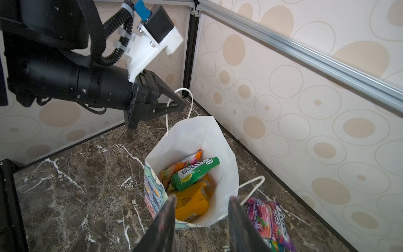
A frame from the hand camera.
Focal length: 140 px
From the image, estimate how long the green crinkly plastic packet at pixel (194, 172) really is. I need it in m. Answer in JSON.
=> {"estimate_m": 0.142}
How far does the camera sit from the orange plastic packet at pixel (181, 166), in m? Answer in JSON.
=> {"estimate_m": 0.420}
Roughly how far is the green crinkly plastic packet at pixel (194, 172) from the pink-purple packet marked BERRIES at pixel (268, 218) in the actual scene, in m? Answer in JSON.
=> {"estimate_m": 0.294}
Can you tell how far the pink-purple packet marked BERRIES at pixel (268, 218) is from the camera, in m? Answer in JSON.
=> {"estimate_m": 0.449}
